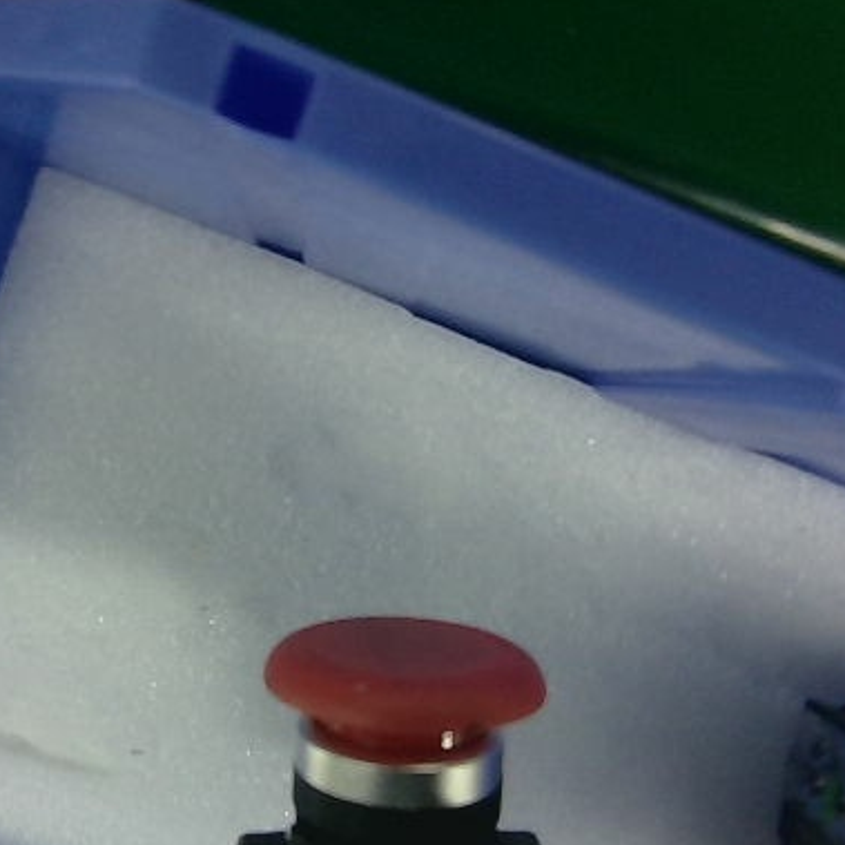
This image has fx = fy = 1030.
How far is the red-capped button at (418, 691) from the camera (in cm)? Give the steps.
Real size: about 4.2 cm
Opposite edges: (270, 691), (545, 691)
Apparent size = 545 - 270 = 275 px
Depth = focal length * real size / apparent size = 1030 * 4.2 / 275 = 15.7 cm
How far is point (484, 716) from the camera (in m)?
0.153
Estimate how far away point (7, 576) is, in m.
0.250
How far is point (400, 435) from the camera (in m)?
0.243
